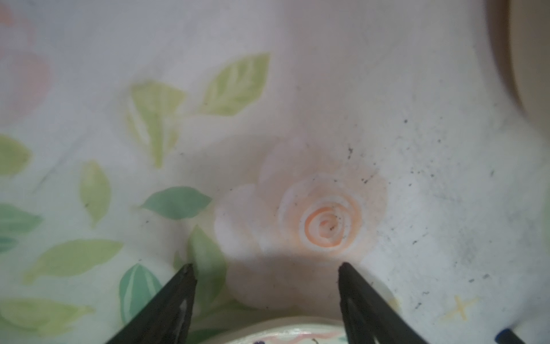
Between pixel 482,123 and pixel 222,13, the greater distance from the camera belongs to pixel 482,123.
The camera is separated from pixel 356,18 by 2.9 inches.
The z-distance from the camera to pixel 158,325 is 2.5 inches.
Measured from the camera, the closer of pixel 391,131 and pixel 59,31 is pixel 59,31.
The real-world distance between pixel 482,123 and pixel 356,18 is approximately 3.3 inches.
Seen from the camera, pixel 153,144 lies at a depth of 3.0 inches.
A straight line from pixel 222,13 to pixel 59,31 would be 2.1 inches long.
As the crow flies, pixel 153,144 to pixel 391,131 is 4.1 inches.
